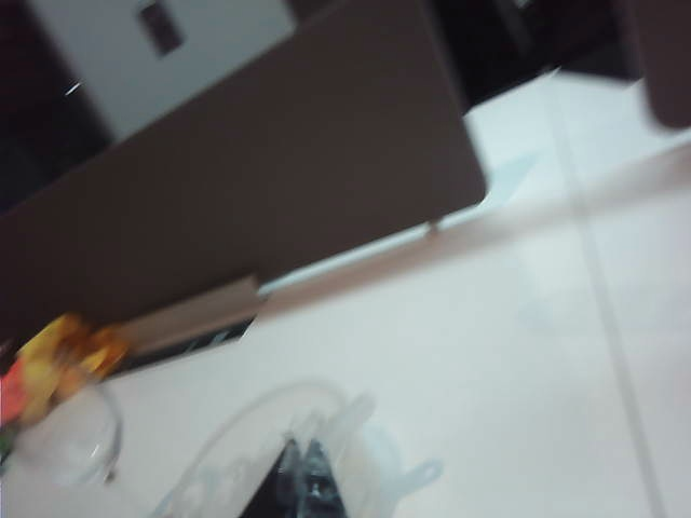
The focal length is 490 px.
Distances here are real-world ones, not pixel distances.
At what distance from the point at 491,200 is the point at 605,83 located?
17.95 inches

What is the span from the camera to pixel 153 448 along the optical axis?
630mm

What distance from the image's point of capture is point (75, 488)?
638 mm

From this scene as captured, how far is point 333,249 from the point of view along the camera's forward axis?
81.8cm

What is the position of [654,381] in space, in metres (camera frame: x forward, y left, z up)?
(0.358, -0.220, -0.090)

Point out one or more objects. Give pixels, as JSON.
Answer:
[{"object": "shovel handle", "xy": [352, 419]}]

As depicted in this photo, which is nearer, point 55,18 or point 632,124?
point 632,124

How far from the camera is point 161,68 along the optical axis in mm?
2772

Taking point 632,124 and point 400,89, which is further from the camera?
point 632,124

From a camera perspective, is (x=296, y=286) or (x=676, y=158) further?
(x=296, y=286)

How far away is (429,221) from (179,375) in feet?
1.524

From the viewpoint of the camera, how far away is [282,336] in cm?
72.5

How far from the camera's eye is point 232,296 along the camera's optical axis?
34.43 inches

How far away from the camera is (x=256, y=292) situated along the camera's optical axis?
0.860 meters

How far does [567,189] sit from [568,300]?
26.1cm

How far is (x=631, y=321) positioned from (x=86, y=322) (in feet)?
3.368

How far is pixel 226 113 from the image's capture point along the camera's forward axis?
739mm

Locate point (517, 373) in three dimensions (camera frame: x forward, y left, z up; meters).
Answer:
(0.431, -0.145, -0.102)
